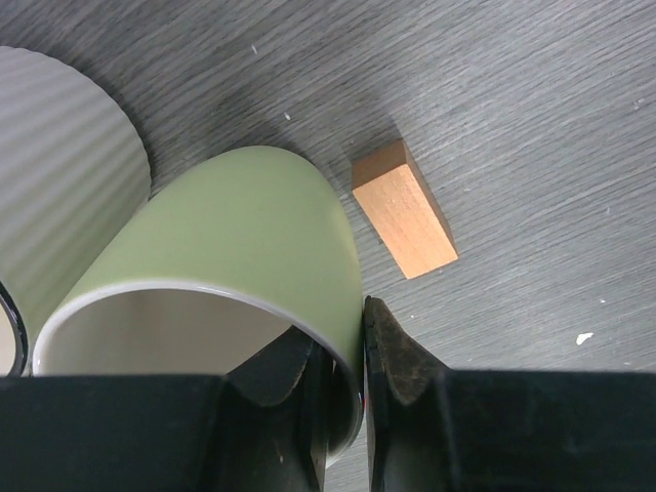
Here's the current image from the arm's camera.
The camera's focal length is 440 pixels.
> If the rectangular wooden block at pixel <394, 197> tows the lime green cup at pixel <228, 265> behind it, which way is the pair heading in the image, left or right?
right
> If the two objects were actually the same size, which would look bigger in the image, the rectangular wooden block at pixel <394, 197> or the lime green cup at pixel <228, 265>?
the lime green cup
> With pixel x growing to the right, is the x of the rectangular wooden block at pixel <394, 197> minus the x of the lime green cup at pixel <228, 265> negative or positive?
positive
